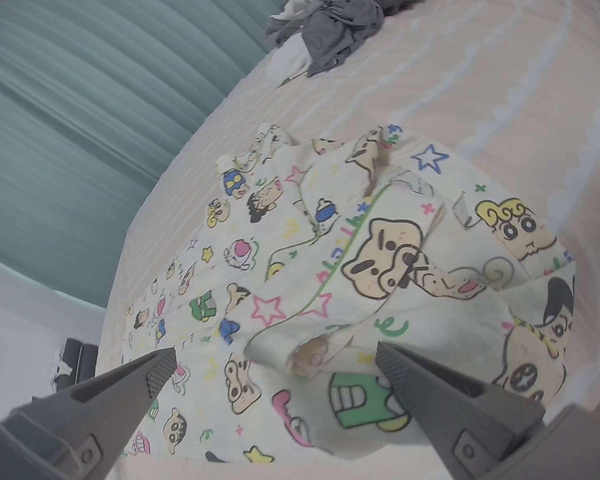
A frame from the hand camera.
### Which one is more in the foreground, the point at (229, 247) or the point at (303, 80)? Reply in plain English.
Of the point at (229, 247) and the point at (303, 80), the camera is closer to the point at (229, 247).

### How much distance lies between the point at (229, 247) and the point at (455, 201), point to point? Reply in plain English.
The point at (455, 201) lies at a distance from the point at (229, 247) of about 23.3 cm.

### is the point at (455, 201) further away than 20 cm from cam
True or false?
False.

### Which one's nearer, the point at (228, 91) or the point at (117, 396)? Reply in plain English.
In this photo, of the point at (228, 91) and the point at (117, 396), the one closer to the camera is the point at (117, 396).

### Distance of the point at (304, 127) from the lens? Reply in plain English.
In camera coordinates, the point at (304, 127) has a depth of 28.6 cm.

